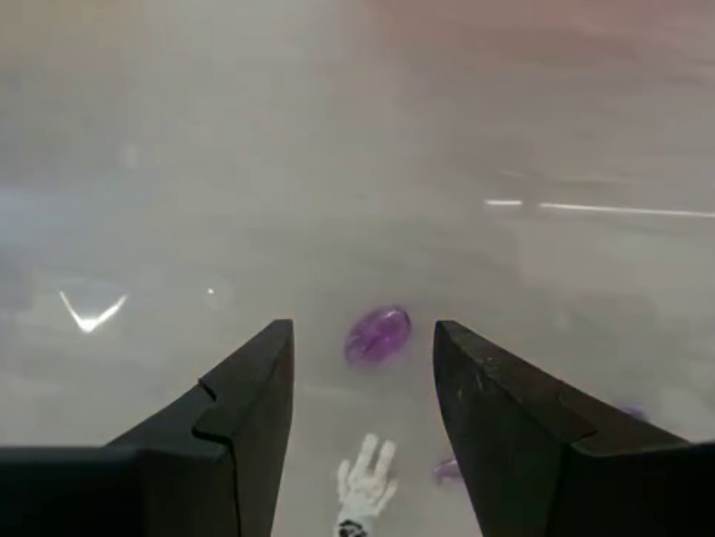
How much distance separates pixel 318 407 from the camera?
0.16m

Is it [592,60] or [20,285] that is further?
[20,285]

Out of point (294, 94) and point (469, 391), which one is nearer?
point (469, 391)

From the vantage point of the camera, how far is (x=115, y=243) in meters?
0.17

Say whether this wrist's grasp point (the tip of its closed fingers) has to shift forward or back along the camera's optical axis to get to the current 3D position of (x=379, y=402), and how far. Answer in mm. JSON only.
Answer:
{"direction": "forward", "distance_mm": 47}

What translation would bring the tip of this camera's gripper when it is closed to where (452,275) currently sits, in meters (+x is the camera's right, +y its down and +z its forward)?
(0.025, -0.016, 0.043)

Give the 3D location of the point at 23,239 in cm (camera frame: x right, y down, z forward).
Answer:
(-13.3, -1.2, 18.3)

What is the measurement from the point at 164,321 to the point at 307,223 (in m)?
0.06

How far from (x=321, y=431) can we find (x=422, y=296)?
0.184ft

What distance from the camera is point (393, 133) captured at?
0.513ft

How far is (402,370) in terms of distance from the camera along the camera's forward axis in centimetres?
15.5

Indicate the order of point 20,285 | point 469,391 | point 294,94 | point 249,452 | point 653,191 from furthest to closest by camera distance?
point 20,285 → point 294,94 → point 653,191 → point 469,391 → point 249,452

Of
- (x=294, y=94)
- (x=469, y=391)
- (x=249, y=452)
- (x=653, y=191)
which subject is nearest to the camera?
(x=249, y=452)

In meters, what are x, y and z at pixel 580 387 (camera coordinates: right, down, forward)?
(0.065, 0.035, 0.146)

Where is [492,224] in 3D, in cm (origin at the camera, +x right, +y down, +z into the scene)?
(4.1, -1.3, 15.1)

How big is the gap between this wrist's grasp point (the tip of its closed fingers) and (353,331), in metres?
0.05

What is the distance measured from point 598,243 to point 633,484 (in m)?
0.11

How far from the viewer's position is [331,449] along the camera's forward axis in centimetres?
16.0

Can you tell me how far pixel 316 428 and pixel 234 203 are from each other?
8.1 cm

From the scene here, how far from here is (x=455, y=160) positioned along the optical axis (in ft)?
0.50

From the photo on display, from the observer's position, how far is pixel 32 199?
18.3cm

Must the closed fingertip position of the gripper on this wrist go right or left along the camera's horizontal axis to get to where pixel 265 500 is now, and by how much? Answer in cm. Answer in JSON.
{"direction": "left", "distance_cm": 1.9}

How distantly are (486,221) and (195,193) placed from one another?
3.91 inches

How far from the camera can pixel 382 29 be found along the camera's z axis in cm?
15.7

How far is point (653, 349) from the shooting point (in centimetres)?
14.2

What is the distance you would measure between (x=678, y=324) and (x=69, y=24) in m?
0.23

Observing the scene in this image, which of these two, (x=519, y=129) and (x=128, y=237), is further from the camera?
(x=128, y=237)
